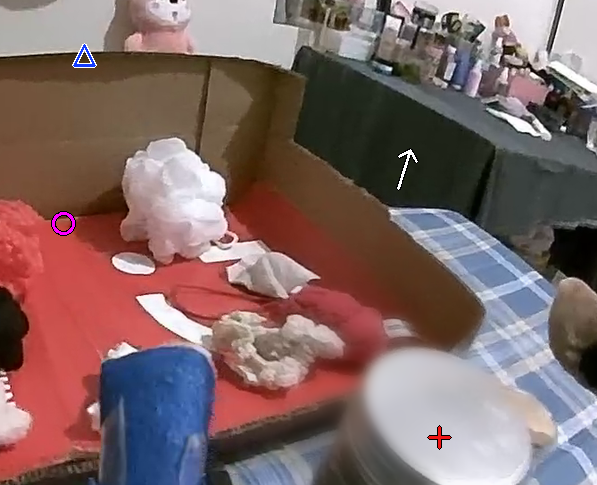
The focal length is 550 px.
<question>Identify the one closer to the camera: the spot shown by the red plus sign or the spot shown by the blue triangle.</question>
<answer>spot shown by the red plus sign</answer>
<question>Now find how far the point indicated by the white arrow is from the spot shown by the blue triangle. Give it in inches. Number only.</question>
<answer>35.8</answer>
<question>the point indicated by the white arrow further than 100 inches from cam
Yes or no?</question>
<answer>No.</answer>
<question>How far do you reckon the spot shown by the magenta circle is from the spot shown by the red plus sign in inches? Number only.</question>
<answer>14.1</answer>
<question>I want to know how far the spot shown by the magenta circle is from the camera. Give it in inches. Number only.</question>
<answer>16.1</answer>
